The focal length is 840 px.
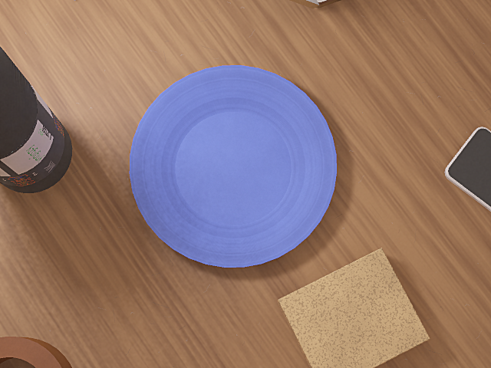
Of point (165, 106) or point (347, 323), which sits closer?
point (347, 323)

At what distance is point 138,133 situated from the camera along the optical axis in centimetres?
86.3

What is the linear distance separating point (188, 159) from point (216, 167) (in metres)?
0.031

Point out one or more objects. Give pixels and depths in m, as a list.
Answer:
- plate (232, 166): 0.875 m

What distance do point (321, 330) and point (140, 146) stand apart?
26.0 centimetres

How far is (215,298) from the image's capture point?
2.798 ft

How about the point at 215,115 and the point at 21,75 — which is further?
the point at 215,115

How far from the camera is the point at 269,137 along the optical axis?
88.2 centimetres

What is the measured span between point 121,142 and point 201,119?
87 mm

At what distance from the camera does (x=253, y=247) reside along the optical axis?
2.783 ft

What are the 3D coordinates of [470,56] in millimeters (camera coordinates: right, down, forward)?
(242, -137, 904)

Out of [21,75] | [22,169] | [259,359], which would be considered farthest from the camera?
[259,359]

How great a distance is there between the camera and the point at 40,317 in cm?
84.8

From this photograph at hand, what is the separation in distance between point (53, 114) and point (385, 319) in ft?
1.241

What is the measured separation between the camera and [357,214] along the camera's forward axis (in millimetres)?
870

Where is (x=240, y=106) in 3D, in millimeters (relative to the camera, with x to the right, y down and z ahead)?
(-5, -82, 886)

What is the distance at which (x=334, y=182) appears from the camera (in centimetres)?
85.4

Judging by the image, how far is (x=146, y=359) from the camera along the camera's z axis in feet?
2.758
